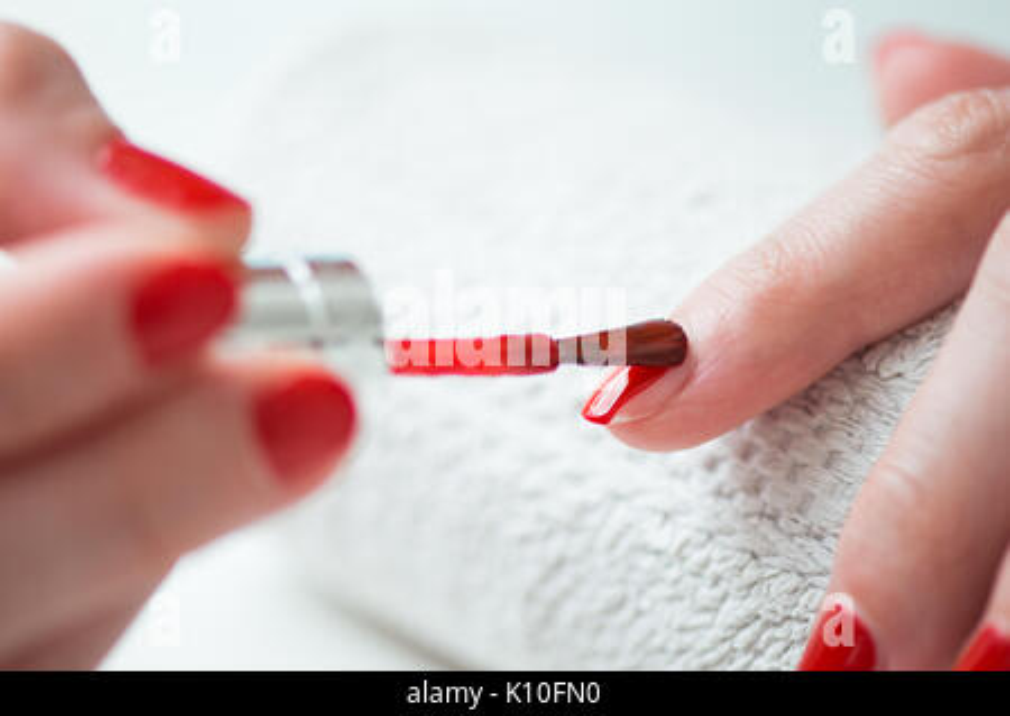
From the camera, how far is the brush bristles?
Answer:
It's roughly 8.8 inches from the lens.
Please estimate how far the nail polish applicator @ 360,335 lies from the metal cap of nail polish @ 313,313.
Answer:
roughly 0.2 inches
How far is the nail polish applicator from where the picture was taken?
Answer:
Depth: 6.9 inches.
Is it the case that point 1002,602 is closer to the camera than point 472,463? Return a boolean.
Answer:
true
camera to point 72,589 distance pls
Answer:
6.6 inches, roughly.
